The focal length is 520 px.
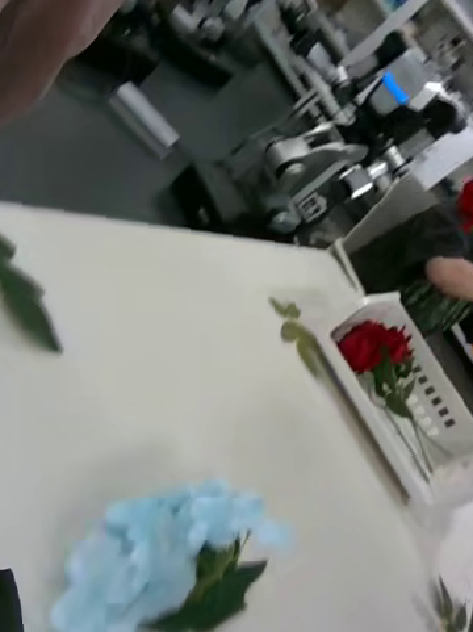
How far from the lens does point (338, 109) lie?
246.5 centimetres

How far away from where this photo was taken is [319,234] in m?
2.56

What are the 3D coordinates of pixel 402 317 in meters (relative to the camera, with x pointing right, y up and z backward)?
(0.337, -0.003, -1.038)

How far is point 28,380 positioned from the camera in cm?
42.7

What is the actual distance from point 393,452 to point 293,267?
1.367ft

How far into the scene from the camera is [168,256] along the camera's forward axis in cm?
70.4

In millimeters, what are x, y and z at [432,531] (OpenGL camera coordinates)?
(332, -366, -849)

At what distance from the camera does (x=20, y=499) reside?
36.5 centimetres

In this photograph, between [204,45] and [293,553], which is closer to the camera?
[293,553]

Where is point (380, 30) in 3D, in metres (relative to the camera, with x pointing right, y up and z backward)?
(1.445, 2.870, -5.179)

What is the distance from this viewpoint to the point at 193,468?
0.51m

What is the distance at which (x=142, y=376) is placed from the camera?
53.1 centimetres

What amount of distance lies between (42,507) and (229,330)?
38.3 cm

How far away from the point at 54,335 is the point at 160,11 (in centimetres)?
354.9

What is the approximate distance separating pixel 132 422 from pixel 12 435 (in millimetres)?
120

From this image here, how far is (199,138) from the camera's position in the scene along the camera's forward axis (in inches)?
124.55

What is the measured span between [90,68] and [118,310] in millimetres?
2533

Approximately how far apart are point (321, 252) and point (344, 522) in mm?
723

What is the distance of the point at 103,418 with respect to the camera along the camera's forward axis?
46.2cm

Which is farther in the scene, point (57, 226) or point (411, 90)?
point (411, 90)

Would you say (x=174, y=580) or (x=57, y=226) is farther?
(x=57, y=226)

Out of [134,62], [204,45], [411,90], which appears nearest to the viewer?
[411,90]

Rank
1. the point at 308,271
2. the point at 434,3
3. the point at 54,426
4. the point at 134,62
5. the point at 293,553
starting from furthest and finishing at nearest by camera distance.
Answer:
the point at 434,3 > the point at 134,62 > the point at 308,271 > the point at 293,553 > the point at 54,426
